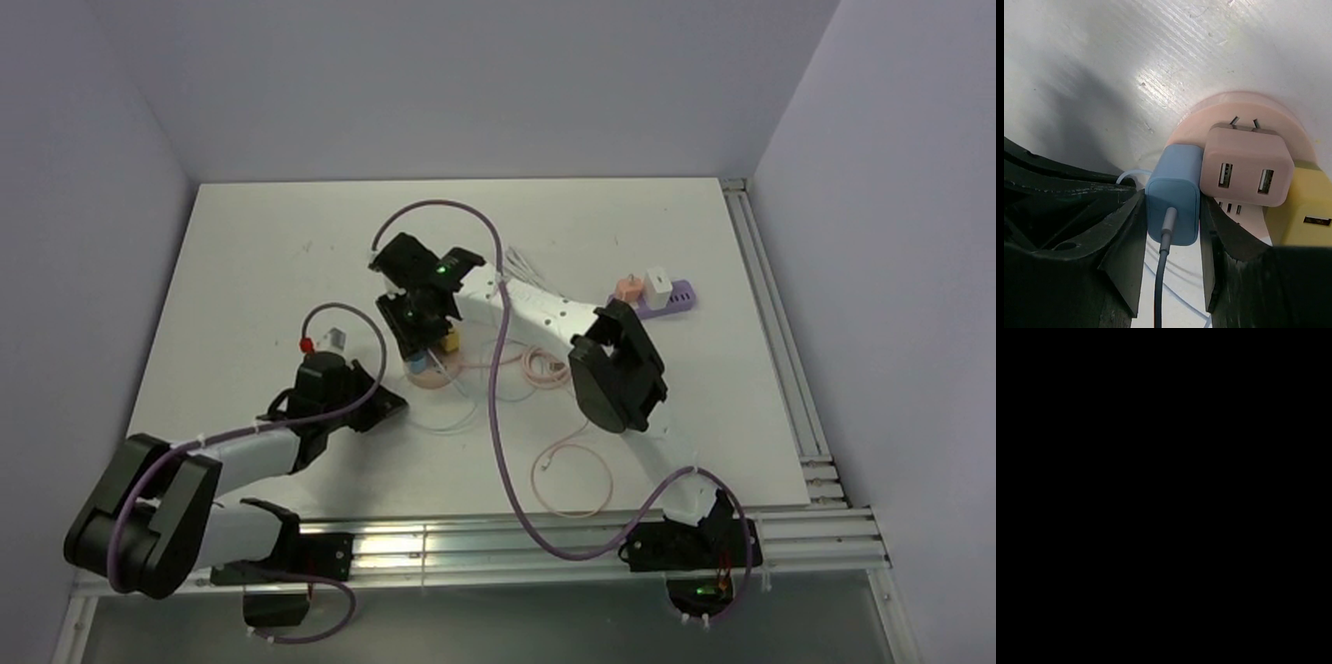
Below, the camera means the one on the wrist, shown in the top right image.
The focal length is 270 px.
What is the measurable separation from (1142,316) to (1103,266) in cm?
3.6

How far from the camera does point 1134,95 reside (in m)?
0.195

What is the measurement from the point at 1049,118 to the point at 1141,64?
3.63 inches

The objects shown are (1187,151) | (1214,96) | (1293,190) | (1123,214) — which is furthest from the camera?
(1214,96)

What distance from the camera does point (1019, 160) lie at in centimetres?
16.1

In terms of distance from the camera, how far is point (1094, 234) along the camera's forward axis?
0.088 metres

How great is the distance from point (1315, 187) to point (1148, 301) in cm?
10.4

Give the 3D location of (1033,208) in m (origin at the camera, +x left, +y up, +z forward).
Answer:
(0.078, -0.026, 0.161)

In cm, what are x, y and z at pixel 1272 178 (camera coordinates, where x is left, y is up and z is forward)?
(-4.8, -0.6, 12.1)

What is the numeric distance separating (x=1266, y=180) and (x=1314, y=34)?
0.095 metres

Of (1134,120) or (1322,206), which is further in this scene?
(1134,120)

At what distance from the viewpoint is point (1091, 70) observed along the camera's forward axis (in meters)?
0.196

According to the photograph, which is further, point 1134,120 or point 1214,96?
point 1134,120

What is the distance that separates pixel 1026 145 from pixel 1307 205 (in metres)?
0.226

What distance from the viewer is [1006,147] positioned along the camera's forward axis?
0.158 meters

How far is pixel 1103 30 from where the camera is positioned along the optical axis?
0.181m

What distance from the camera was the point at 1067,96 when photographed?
21.0 centimetres

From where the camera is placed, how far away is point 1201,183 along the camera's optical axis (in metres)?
0.132

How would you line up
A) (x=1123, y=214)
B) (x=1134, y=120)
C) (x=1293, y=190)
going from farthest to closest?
(x=1134, y=120)
(x=1293, y=190)
(x=1123, y=214)

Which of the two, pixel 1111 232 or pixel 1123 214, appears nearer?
pixel 1111 232

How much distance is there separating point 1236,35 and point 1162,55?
49 mm

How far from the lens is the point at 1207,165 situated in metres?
0.128

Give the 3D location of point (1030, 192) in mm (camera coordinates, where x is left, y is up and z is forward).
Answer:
(74, -16, 148)
